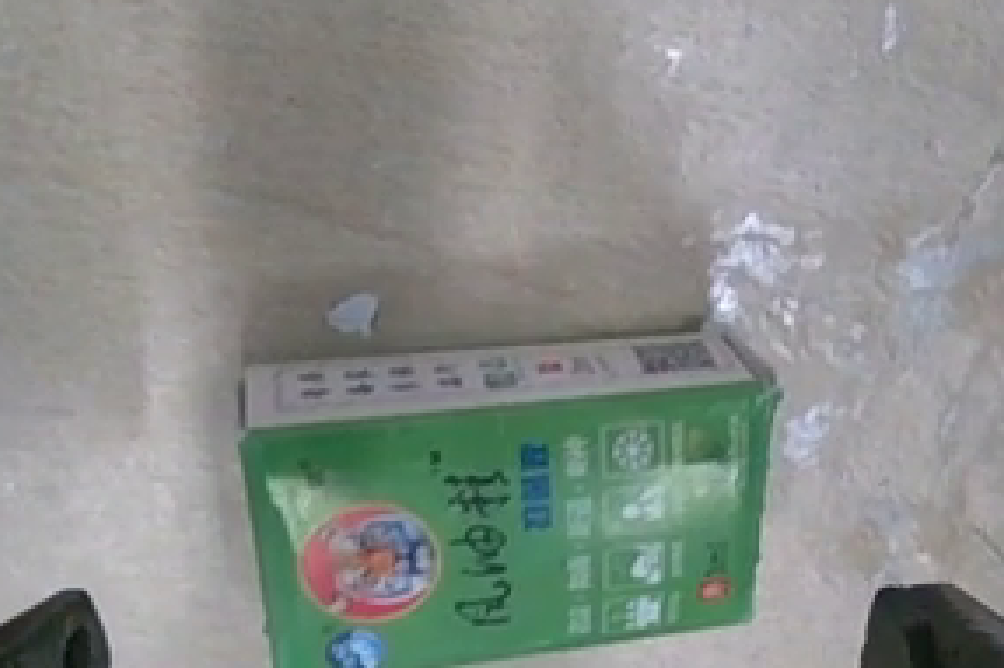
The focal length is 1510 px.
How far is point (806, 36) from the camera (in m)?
0.166
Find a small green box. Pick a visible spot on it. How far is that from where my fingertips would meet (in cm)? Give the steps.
Where the fingertips would meet: pixel (513, 622), depth ~ 14.8 cm
Small green box: pixel (502, 491), depth ~ 16.2 cm
Forward = object depth - fingertip depth = 16.2 - 14.8 = 1.4 cm
Right of the fingertips ~ -0.2 cm
Down from the fingertips ~ -1.2 cm
Distance = sqrt(forward**2 + right**2 + down**2) = sqrt(1.4**2 + (-0.2)**2 + (-1.2)**2) = 1.9 cm
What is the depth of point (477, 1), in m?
0.156
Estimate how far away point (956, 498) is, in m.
0.200
